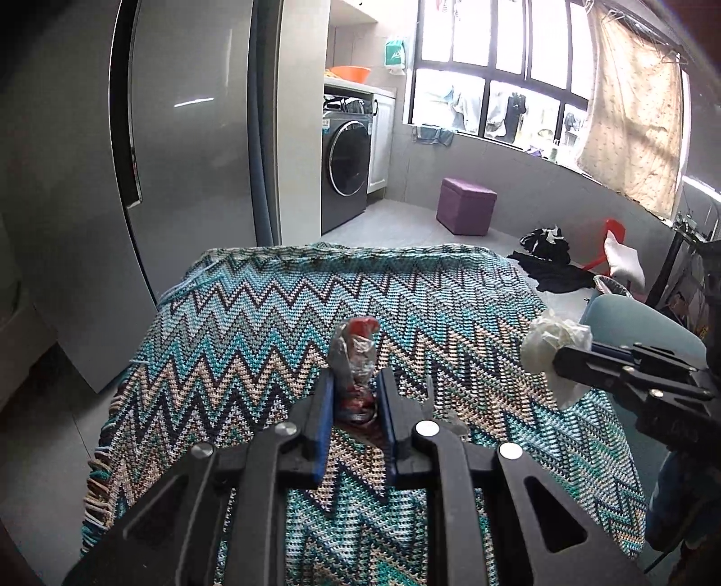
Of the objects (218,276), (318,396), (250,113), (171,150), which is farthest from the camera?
(250,113)

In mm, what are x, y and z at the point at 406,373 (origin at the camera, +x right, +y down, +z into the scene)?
(53, 73, 283)

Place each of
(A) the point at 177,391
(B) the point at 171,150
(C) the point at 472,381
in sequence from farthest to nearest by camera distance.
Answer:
1. (B) the point at 171,150
2. (C) the point at 472,381
3. (A) the point at 177,391

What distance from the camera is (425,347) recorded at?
31.2 cm

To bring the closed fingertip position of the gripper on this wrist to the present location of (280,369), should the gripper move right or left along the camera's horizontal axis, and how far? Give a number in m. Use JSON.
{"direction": "left", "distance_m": 0.079}

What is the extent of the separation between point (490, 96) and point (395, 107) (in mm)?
796

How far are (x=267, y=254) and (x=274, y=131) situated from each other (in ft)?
2.426

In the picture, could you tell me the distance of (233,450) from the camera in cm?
7.2

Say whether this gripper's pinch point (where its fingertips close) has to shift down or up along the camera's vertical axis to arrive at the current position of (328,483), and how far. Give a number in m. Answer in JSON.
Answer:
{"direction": "down", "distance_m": 0.109}

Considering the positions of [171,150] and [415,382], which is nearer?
[415,382]

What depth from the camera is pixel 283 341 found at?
0.307 m

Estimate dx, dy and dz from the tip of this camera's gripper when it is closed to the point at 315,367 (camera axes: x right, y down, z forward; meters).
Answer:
(-0.042, 0.031, 0.151)

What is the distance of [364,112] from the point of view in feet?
4.840

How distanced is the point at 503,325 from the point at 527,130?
2.314 m

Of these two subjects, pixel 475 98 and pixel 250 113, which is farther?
pixel 475 98

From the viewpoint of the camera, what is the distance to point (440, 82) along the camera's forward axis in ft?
5.432

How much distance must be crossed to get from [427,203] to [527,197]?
0.836 metres

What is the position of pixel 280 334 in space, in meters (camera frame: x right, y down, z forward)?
(-0.089, 0.035, 0.314)

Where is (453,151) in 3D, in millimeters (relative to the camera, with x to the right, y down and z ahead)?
(748, -1179, 1818)

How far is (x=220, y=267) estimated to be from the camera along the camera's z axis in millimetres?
416

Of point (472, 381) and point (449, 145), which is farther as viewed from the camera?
point (449, 145)

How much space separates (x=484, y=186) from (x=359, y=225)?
1.038 meters

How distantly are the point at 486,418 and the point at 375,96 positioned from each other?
201.1 centimetres

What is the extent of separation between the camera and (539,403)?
250 millimetres

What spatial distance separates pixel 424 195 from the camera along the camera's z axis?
2129 mm

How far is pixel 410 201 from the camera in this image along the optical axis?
7.269 feet

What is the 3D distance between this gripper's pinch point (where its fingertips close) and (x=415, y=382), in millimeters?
162
